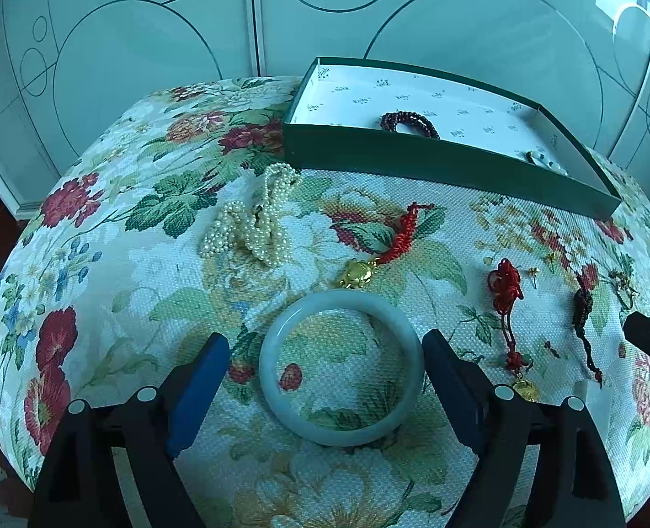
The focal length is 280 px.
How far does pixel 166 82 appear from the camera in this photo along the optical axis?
36.2 cm

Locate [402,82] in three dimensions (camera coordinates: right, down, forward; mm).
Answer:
(98, -232, 294)

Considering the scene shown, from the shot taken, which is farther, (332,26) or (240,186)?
(332,26)

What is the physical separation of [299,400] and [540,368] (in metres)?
0.126

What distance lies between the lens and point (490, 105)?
0.961 feet

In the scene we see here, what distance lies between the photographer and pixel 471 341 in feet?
0.397

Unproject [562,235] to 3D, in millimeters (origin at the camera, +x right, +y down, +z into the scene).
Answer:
(192, -23, 166)

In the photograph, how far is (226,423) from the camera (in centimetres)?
9.9

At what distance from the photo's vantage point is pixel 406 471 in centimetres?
8.8

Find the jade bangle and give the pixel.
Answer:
(341,368)

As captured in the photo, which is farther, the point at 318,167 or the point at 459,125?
the point at 459,125

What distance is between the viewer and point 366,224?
0.162 metres

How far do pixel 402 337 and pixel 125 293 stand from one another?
153 mm

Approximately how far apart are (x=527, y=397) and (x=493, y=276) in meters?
0.073

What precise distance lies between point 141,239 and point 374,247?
5.84 inches

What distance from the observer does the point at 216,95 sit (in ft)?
0.970

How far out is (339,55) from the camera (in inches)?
12.94

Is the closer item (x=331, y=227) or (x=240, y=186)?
(x=331, y=227)
